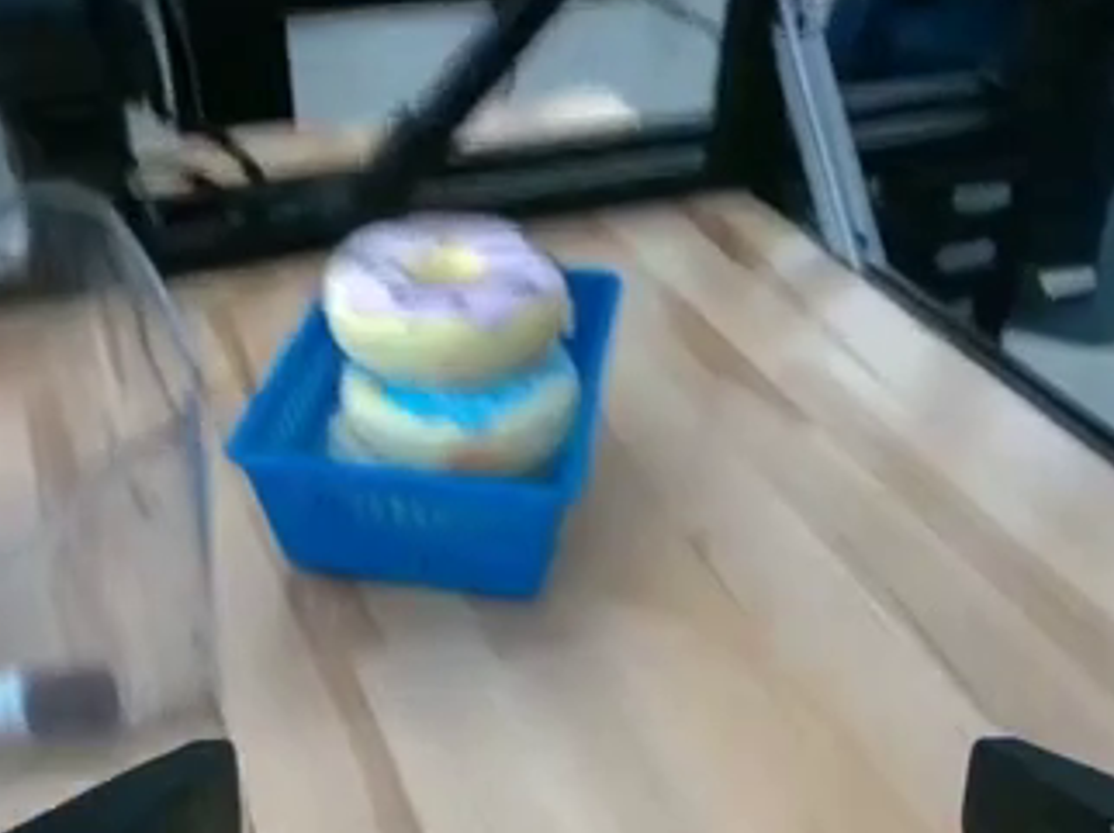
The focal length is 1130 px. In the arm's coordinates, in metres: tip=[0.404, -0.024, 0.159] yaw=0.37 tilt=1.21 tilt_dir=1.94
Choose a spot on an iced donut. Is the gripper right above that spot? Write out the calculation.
Iced donut: pixel (444, 288)
Spot straight below the gripper: below the image
Gap right in the image ≈ -0.031 m
Gap up in the image ≈ 0.268 m
Image right, in the arm's axes = (cos(yaw), sin(yaw)) = (cos(0.37), sin(0.37)) = (0.932, 0.362)
Image up, in the arm's axes = (-sin(yaw), cos(yaw)) = (-0.362, 0.932)
Move = gap right × image right + gap up × image up = -0.031 × (0.932, 0.362) + 0.268 × (-0.362, 0.932) = (-0.126, 0.239) m
New position = tip + move = (0.404, -0.024) + (-0.126, 0.239) = (0.278, 0.215) m
Distance to move = √((-0.126)² + 0.239²) = 0.270 m
Lined up (within 0.02 m)? 0.270 ≥ 0.02, so no
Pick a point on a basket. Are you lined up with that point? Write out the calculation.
Basket: pixel (416, 485)
Spot straight below the gripper: below the image
Gap right in the image ≈ -0.039 m
Gap up in the image ≈ 0.216 m
Image right, in the arm's axes = (cos(yaw), sin(yaw)) = (cos(0.37), sin(0.37)) = (0.932, 0.362)
Image up, in the arm's axes = (-sin(yaw), cos(yaw)) = (-0.362, 0.932)
Move = gap right × image right + gap up × image up = -0.039 × (0.932, 0.362) + 0.216 × (-0.362, 0.932) = (-0.115, 0.187) m
New position = tip + move = (0.404, -0.024) + (-0.115, 0.187) = (0.289, 0.163) m
Distance to move = √((-0.115)² + 0.187²) = 0.220 m
Lined up (within 0.02 m)? 0.220 ≥ 0.02, so no
